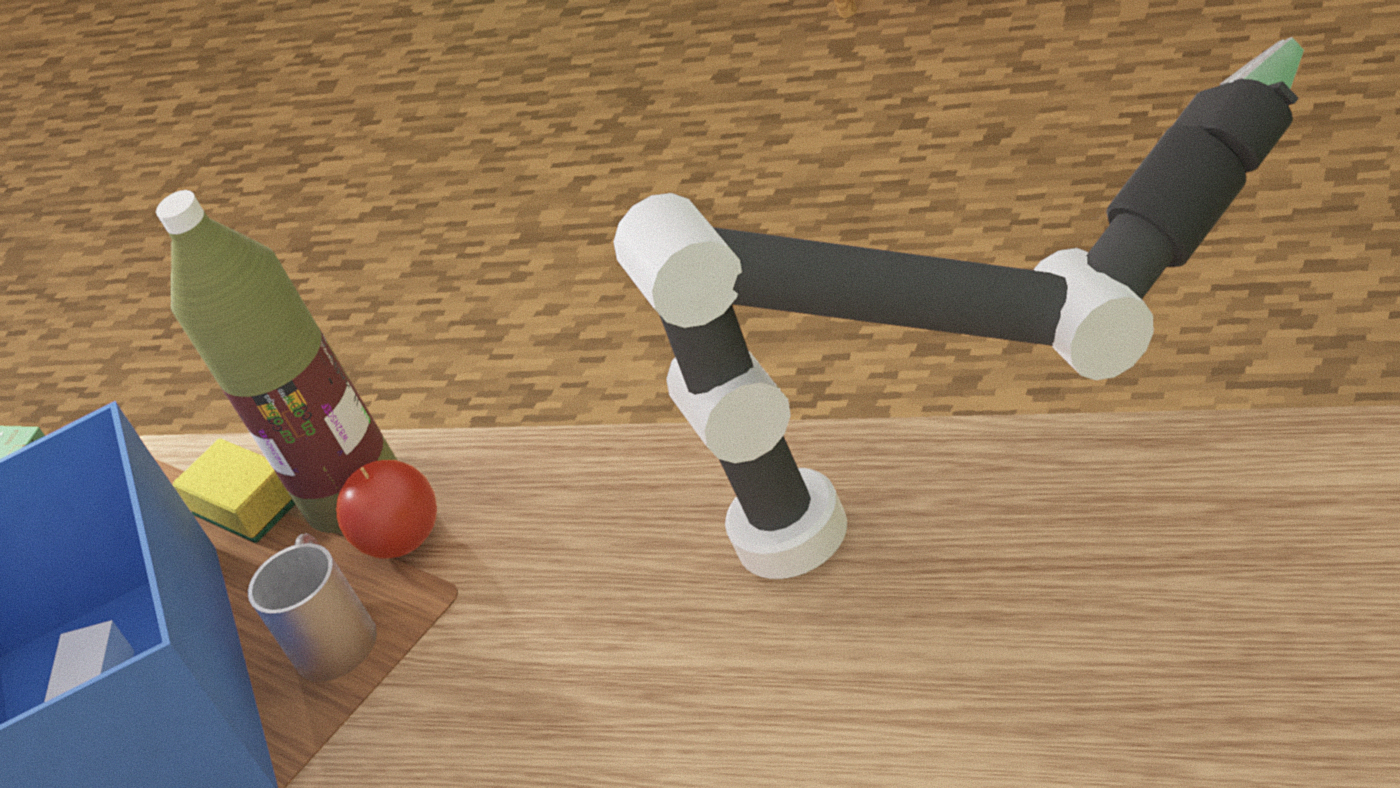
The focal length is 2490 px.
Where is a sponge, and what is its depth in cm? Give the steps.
Location: (235, 491)
Edge pixels: (206, 520), (267, 461)
Size in pixels = sqrt((267 - 206)**2 + (520 - 461)**2) = 85 px
Actual size ~ 7.2 cm
Depth = focal length * actual size / size in pixels = 2490 * 7.2 / 85 = 210.9 cm
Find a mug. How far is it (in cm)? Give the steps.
Location: (312, 611)
Edge pixels: (274, 555), (352, 669)
Size in pixels = sqrt((352 - 274)**2 + (669 - 555)**2) = 138 px
Actual size ~ 10.4 cm
Depth = focal length * actual size / size in pixels = 2490 * 10.4 / 138 = 187.7 cm
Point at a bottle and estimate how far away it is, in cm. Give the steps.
Location: (269, 359)
Edge pixels: (220, 386), (316, 324)
Size in pixels = sqrt((316 - 220)**2 + (386 - 324)**2) = 114 px
Actual size ~ 8.7 cm
Depth = focal length * actual size / size in pixels = 2490 * 8.7 / 114 = 190.0 cm
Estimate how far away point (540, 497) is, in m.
1.94
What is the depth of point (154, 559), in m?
1.78
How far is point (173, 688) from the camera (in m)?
1.71
